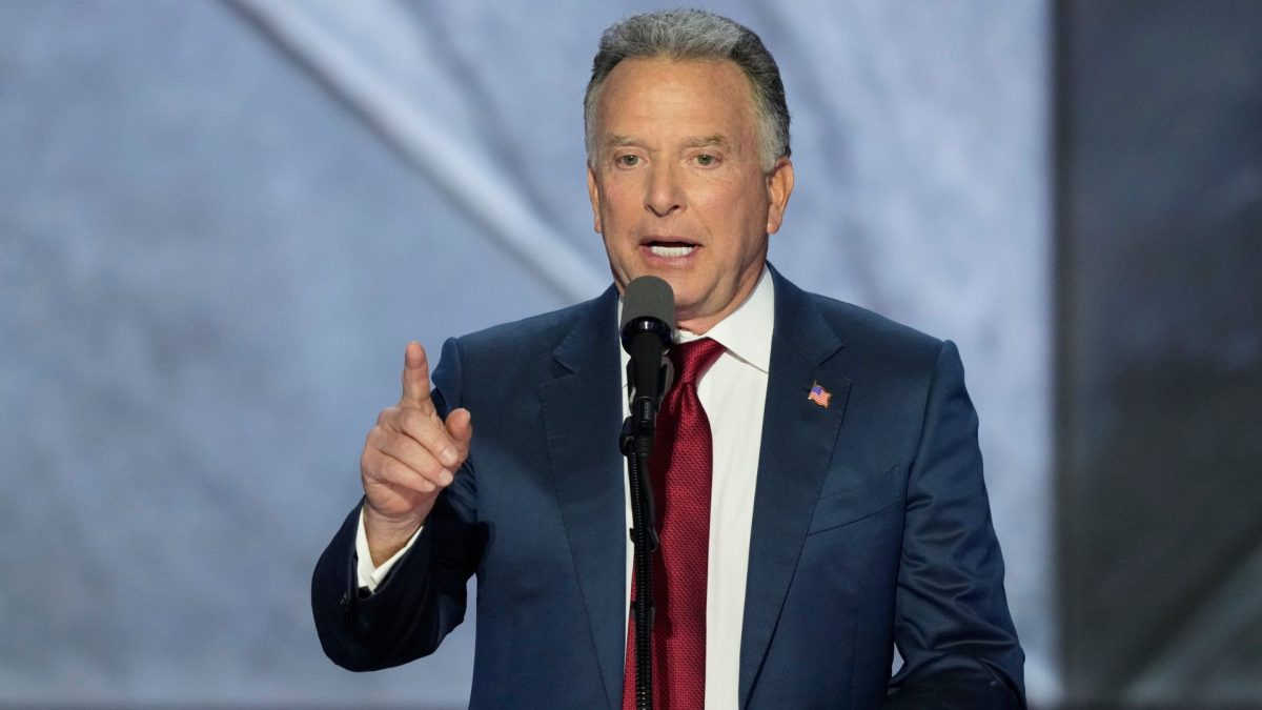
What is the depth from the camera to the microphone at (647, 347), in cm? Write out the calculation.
Opposite edges: (644, 276), (644, 437)
Real size across the line of sight ≈ 12.4 cm
Size in pixels = 437 - 276 = 161 px
Focal length ≈ 12000 px
Distance = focal length * real size / size in pixels = 12000 * 12.4 / 161 = 924.2 cm
